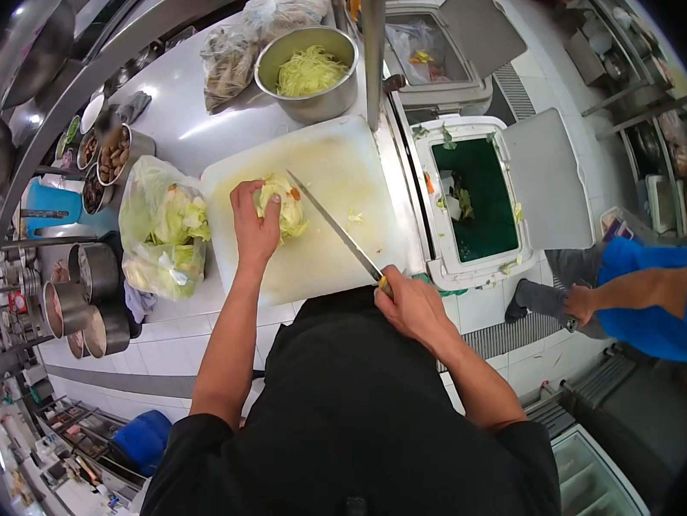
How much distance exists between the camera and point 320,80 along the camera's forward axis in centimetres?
47.6

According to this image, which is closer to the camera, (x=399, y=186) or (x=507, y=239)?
(x=399, y=186)

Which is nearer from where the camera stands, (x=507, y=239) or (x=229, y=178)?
(x=229, y=178)

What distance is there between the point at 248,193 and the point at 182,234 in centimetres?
24.5

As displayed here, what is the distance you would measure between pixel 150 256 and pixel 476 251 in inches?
37.52

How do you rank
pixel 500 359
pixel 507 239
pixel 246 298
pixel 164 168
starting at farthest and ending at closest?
1. pixel 500 359
2. pixel 507 239
3. pixel 164 168
4. pixel 246 298

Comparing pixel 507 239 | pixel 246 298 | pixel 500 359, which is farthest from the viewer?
pixel 500 359

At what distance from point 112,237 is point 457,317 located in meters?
1.624

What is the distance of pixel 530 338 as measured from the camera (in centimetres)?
132.9

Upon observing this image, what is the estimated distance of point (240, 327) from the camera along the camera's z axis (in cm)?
37.7

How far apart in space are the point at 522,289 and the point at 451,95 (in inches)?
41.41

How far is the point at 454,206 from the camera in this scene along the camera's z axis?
1.053 metres

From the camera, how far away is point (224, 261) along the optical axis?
54.9 centimetres

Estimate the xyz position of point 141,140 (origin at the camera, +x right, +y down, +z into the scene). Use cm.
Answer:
(-52.7, -31.8, 49.5)

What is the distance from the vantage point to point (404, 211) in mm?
524

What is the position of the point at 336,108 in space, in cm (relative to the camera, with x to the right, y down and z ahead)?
(-1.2, -31.8, 49.7)

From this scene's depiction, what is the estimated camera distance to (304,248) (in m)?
0.520

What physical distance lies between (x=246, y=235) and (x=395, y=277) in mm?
244

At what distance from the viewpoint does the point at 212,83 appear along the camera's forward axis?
0.465m

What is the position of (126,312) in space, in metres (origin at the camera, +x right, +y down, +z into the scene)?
(-0.663, 0.162, 0.599)

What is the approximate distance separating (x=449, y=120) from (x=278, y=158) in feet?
1.662

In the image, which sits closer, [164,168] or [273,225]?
[273,225]

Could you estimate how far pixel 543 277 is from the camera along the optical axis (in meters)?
1.310
